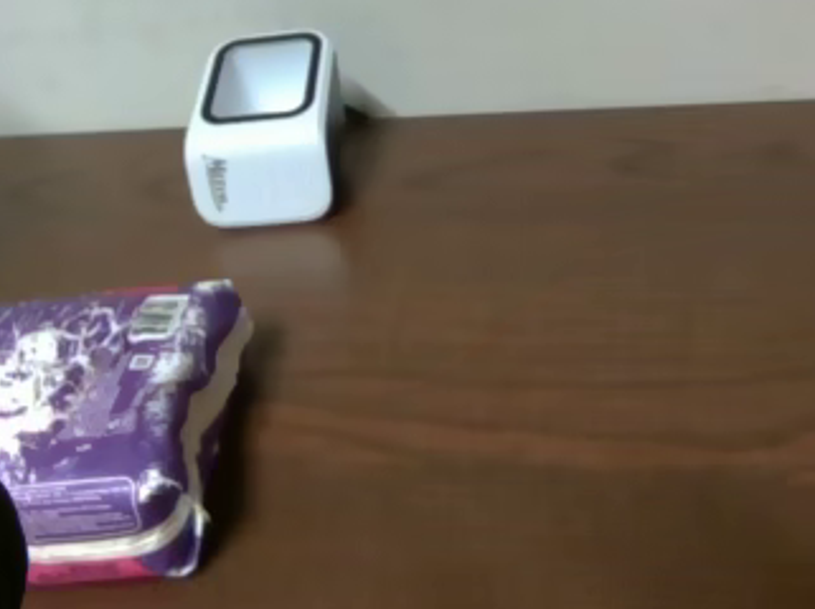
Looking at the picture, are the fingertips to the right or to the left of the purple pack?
Right.

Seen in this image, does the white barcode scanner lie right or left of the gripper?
Left.

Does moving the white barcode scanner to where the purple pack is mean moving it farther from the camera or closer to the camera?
Closer.

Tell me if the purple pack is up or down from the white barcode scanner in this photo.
Down.

